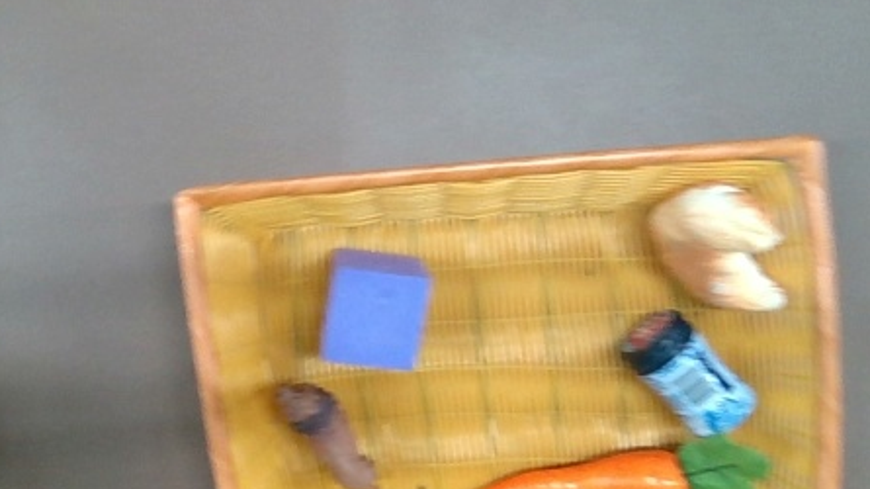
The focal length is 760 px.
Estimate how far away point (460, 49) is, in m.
0.512
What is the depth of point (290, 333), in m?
0.535
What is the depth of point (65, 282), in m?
0.547
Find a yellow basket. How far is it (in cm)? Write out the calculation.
Pixel: (534, 247)
Edges: (205, 407), (840, 355)
Apparent span = √((840 - 205)² + (407 - 355)²) = 637 px
Actual span ≈ 39.7 cm
Distance from the camera = focal length × actual span / apparent span = 760 × 39.7 / 637 = 47.4 cm
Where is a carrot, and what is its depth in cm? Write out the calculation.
Pixel: (648, 482)
Edges: (497, 481), (687, 481)
Apparent span = 687 - 497 = 190 px
Actual span ≈ 12.6 cm
Distance from the camera = focal length × actual span / apparent span = 760 × 12.6 / 190 = 50.4 cm
